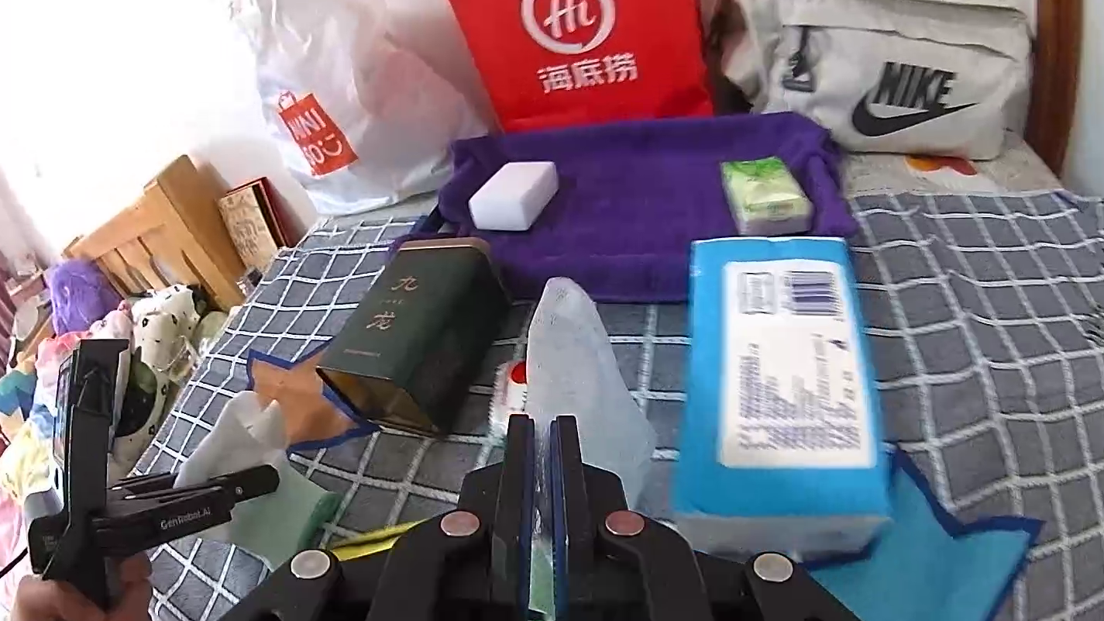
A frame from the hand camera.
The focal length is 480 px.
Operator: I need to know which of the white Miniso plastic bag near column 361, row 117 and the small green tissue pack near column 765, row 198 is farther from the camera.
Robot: the white Miniso plastic bag
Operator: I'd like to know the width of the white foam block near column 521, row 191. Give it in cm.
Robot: roughly 6.9 cm
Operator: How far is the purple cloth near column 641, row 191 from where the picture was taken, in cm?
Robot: roughly 40.2 cm
